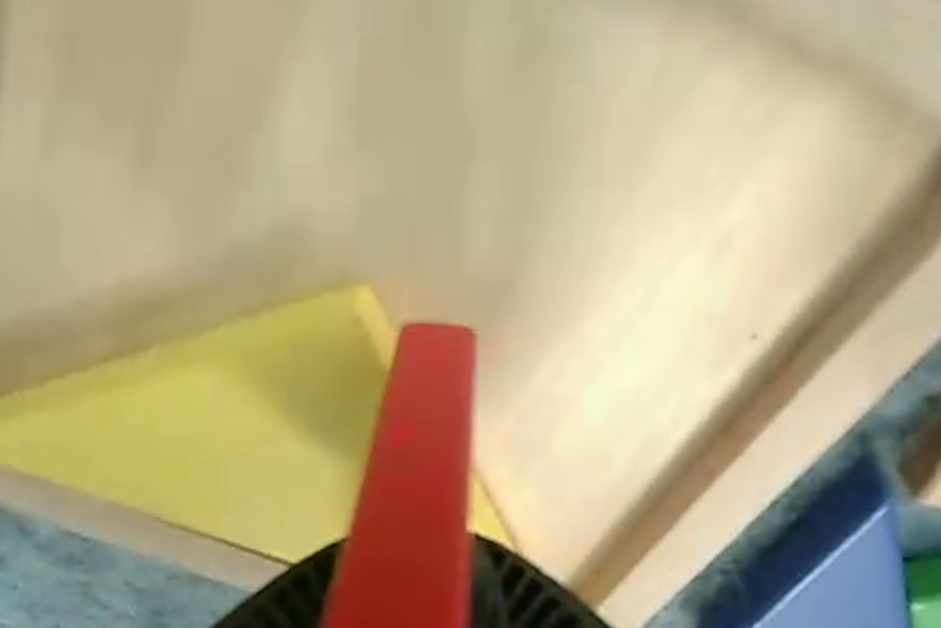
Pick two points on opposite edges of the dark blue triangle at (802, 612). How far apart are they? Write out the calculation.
Physical span: about 3.3 cm
Edges: (698, 625), (905, 600)
Apparent span = sqrt((905 - 698)^2 + (625 - 600)^2) = 209 px
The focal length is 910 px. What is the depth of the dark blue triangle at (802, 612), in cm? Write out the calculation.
Distance = focal length * physical span / apparent span = 910 * 3.3 / 209 = 14.4 cm
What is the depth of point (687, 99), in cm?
10.2
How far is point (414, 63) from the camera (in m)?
0.100
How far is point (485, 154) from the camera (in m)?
0.106
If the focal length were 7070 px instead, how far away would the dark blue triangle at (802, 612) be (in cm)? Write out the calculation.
Distance = focal length * physical span / apparent span = 7070 * 3.3 / 209 = 111.6 cm
